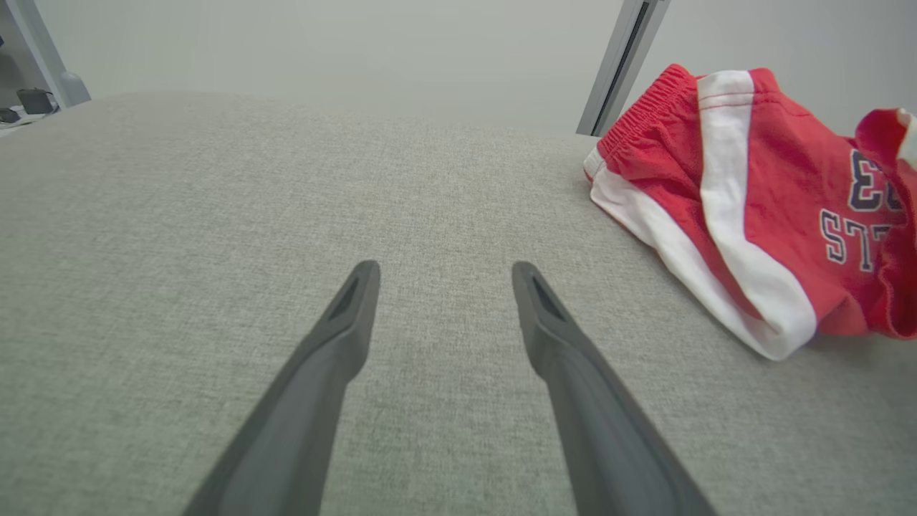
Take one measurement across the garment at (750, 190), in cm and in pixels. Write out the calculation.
Real size ≈ 13.3 cm
Edge pixels: (750, 71), (750, 346)
Apparent size = 346 - 71 = 275 px
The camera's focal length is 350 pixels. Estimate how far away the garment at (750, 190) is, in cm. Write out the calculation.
Distance from the camera = focal length * real size / apparent size = 350 * 13.3 / 275 = 16.9 cm
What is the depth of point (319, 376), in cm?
6.9
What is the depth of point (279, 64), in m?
0.60
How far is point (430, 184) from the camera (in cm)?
23.3
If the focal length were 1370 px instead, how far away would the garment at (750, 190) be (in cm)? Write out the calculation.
Distance from the camera = focal length * real size / apparent size = 1370 * 13.3 / 275 = 66.3 cm
